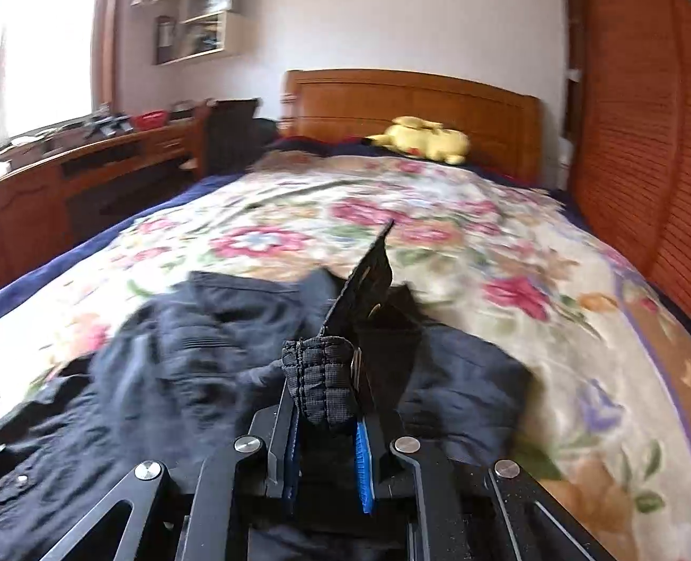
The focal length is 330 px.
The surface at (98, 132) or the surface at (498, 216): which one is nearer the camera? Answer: surface at (498, 216)
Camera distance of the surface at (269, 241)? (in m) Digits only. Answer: 0.700
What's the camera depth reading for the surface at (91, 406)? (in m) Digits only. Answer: 0.263
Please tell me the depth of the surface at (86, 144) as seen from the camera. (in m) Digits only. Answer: 1.167
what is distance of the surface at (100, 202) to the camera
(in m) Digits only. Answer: 1.209
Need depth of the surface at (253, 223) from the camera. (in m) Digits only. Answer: 0.791
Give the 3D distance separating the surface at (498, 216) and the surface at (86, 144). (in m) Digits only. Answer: 1.806
